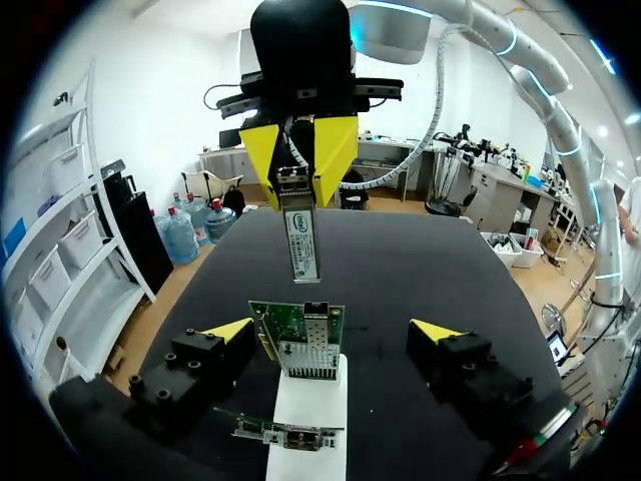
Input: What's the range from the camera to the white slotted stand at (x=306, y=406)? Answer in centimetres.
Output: About 18 centimetres.
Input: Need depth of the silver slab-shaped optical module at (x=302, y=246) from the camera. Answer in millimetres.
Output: About 112 millimetres.
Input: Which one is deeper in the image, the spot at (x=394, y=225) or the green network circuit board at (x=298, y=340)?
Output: The spot at (x=394, y=225).
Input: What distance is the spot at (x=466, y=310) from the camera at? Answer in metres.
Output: About 0.29 metres.
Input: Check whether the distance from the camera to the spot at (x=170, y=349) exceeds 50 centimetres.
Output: No.
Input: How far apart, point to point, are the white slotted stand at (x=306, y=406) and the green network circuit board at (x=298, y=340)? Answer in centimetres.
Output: About 11 centimetres.
